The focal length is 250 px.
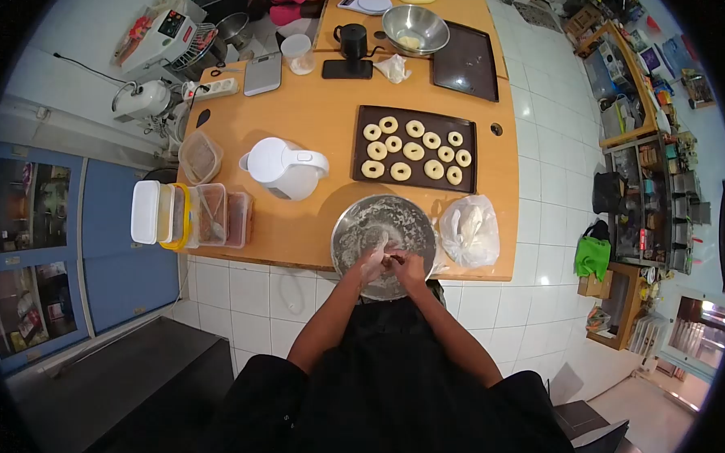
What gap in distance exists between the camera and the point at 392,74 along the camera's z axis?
664mm

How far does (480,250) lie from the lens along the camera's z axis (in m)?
0.634

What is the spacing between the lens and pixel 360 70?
716 mm

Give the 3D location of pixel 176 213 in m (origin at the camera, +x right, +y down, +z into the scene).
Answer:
(-0.491, -0.040, 0.524)

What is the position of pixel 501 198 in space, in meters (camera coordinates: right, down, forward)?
(0.433, -0.090, 0.691)

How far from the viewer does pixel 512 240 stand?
69.9cm

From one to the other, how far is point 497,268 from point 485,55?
772 mm

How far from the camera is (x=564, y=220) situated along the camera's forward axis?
1.386m

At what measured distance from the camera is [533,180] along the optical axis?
141.3 cm

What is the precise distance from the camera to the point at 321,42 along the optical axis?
699 mm

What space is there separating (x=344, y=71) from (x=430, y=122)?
327 millimetres

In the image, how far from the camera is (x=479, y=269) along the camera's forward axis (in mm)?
709

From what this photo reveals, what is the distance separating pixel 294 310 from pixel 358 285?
108.2cm

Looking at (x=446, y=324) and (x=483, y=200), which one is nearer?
(x=446, y=324)

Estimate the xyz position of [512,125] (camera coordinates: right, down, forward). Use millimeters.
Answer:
(516, -355, 696)

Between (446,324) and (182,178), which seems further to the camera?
(182,178)

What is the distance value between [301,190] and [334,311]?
1.139 ft

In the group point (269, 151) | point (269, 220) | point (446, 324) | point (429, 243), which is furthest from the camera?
point (269, 220)

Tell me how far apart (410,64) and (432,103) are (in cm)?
16.8

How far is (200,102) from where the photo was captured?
69.3 cm

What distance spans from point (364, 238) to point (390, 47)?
0.673 meters

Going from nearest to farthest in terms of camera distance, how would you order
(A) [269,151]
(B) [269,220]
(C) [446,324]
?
(C) [446,324] → (A) [269,151] → (B) [269,220]

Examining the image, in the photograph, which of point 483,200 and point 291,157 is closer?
point 291,157
